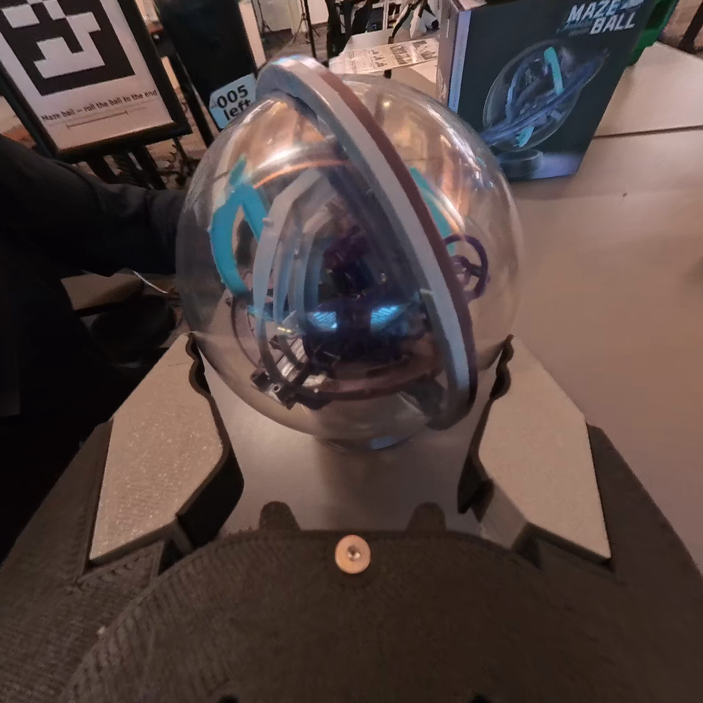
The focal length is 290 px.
Which has the larger depth value, the spot at pixel (244, 335) or the spot at pixel (338, 30)?
=> The spot at pixel (338, 30)
How far do you reckon the spot at pixel (599, 112) is from the spot at pixel (660, 458)? Report lengths in centimetres.
=> ~37.4 centimetres
what depth is the spot at pixel (518, 453) at
Report lengths in centimetres.
=> ~7.2 centimetres
Can you tell me which is farther away, the spot at pixel (242, 97) or the spot at pixel (320, 11)?
=> The spot at pixel (320, 11)
Does the spot at pixel (599, 112) lie beyond 80 centimetres of the camera? (yes/no)
=> No
Estimate the distance between the camera and the spot at pixel (660, 458). Report lengths in centimetres.
=> ~18.3 centimetres
how far is the spot at pixel (338, 30) from the spot at pixel (518, 453) in real life
Report lengths in centimetres.
=> ~422.6 centimetres
